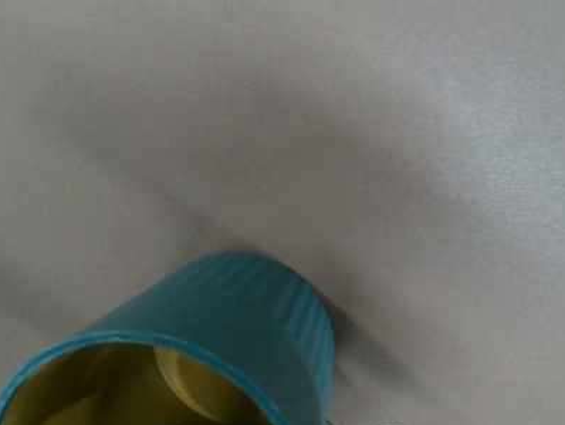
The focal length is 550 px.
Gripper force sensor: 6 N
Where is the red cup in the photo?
The cup is teal, not red; bottom left
How far away from the viewer does the surface at <560, 253> sit, in centimeters? Digits only.
19.1
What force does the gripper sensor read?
The gripper force sensor reads 6 N.
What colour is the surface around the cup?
The surface is grey.
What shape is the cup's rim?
Round, like a circle
I'd like the distance from the camera to the cup at pixel <236, 336>. Measure in centimeters. Digits only.
13.9
